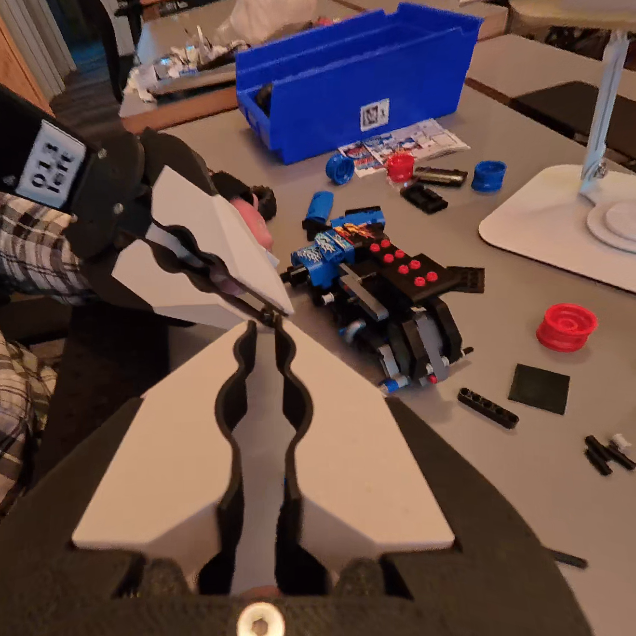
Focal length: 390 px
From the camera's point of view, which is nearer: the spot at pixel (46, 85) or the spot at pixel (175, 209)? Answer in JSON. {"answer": "spot at pixel (175, 209)"}
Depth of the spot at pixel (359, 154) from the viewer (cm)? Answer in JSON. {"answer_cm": 58}
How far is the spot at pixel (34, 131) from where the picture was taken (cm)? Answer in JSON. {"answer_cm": 18}
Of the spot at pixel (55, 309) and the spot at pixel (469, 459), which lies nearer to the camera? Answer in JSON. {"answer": "spot at pixel (469, 459)"}
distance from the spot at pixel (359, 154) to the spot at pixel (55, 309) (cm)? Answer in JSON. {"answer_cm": 49}
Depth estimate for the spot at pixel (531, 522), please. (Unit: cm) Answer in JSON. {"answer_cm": 23}
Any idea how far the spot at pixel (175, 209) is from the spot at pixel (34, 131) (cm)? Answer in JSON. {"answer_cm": 8}
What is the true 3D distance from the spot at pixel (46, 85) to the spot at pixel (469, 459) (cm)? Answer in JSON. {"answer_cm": 574}
